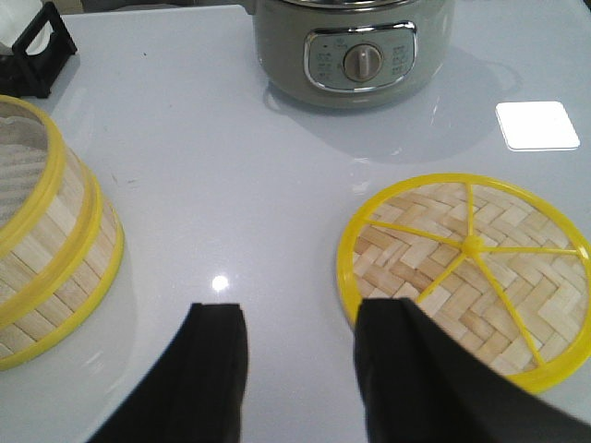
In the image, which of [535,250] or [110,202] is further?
[110,202]

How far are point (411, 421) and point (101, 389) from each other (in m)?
0.365

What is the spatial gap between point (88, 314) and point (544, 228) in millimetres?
414

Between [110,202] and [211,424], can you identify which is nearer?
[211,424]

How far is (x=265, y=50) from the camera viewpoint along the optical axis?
1.781 ft

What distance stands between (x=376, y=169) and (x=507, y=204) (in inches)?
5.45

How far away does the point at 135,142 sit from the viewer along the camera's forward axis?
56.4 centimetres

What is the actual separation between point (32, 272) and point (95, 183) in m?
0.119

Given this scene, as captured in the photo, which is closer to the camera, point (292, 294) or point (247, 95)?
point (292, 294)

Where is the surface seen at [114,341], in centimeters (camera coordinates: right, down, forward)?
(-15.6, 11.4, 40.0)

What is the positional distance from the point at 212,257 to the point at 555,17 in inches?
23.71

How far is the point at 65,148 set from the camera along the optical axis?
391mm

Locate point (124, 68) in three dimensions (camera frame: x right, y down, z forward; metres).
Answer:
(-0.246, -0.207, 0.668)

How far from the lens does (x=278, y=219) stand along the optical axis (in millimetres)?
471

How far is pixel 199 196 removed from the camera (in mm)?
499

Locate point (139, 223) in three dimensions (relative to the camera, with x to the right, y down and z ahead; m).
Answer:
(-0.161, 0.014, 0.481)

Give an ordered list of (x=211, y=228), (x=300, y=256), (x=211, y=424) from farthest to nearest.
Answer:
(x=211, y=228) → (x=300, y=256) → (x=211, y=424)

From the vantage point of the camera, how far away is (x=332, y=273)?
0.427 metres

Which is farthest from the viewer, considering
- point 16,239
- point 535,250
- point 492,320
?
point 535,250

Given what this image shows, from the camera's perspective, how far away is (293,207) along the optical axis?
48.0cm

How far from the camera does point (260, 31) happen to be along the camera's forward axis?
536 mm

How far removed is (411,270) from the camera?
0.385 metres

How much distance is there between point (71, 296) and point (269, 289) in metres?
0.169
